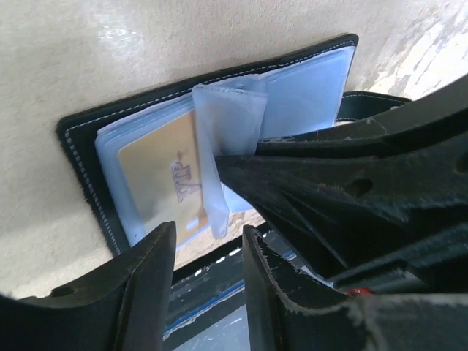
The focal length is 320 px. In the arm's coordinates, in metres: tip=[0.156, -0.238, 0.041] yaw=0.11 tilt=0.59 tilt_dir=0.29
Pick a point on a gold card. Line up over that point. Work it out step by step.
Gold card: pixel (159, 175)
Going straight down, the gripper lands at: (181, 195)
Gap right in the picture ≈ -0.010 m
Gap up in the picture ≈ 0.018 m
Picture right, in the arm's axes = (cos(yaw), sin(yaw)) = (cos(0.11), sin(0.11)) = (0.994, 0.110)
Picture up, in the arm's axes = (-sin(yaw), cos(yaw)) = (-0.110, 0.994)
Move = gap right · picture right + gap up · picture up = -0.010 · (0.994, 0.110) + 0.018 · (-0.110, 0.994) = (-0.012, 0.017) m
New position = tip + move = (0.156, -0.238) + (-0.012, 0.017) = (0.144, -0.221) m
Length of the move = √((-0.012)² + 0.017²) = 0.021 m
Lined up before moving (within 0.02 m)? 0.021 ≥ 0.02, so no
